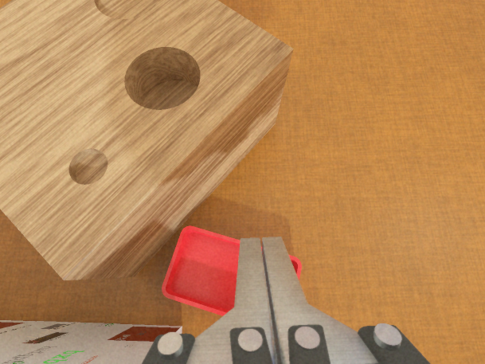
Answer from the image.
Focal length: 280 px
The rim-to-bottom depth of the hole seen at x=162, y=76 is 23 mm.
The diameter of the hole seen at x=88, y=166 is 15 mm.
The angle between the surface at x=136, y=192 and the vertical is 90°.
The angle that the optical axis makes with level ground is 73°.
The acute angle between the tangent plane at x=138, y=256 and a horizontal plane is 90°.
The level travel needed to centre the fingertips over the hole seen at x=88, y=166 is 73 mm.
